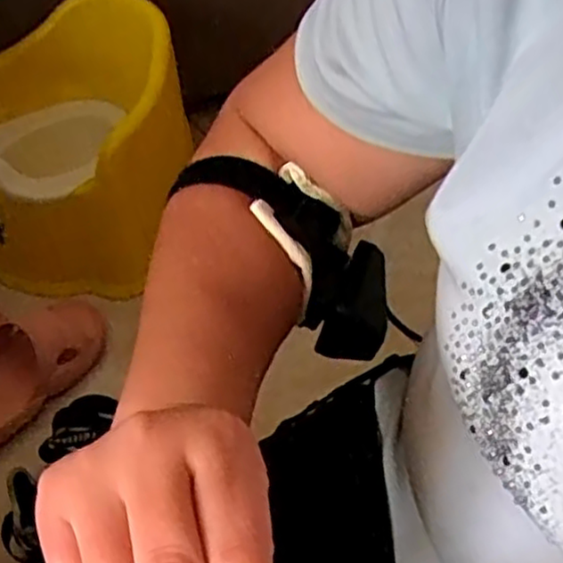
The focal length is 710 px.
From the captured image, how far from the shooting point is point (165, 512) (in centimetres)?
18.1

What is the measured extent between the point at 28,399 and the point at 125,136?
1.235 ft

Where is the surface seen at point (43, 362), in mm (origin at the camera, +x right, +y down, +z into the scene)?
(-293, 98, 842)

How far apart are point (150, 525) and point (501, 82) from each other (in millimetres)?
171

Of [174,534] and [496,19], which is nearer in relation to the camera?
[174,534]

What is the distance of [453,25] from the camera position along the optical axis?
24.5 cm

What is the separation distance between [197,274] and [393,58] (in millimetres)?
116

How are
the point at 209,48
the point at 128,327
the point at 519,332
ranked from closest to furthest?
the point at 519,332
the point at 128,327
the point at 209,48

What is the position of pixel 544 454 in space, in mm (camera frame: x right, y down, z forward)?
(77, 52, 218)

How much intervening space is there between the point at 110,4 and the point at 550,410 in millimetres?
974

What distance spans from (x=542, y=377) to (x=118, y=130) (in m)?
0.82

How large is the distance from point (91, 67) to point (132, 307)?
0.41 metres

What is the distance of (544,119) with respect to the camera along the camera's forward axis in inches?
8.88

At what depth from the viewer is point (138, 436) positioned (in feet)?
0.65

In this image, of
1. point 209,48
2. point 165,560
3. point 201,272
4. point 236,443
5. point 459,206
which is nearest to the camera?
point 165,560

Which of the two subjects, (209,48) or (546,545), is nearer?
(546,545)

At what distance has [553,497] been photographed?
0.716 ft

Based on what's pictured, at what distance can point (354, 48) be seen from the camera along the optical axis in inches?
12.22

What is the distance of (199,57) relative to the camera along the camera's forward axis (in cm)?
123.5

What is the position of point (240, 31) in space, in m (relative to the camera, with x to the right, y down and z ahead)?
(-0.074, -0.418, 1.264)

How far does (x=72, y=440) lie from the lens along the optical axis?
0.73 m

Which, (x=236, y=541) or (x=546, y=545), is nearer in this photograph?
(x=236, y=541)

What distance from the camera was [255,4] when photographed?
49.22 inches
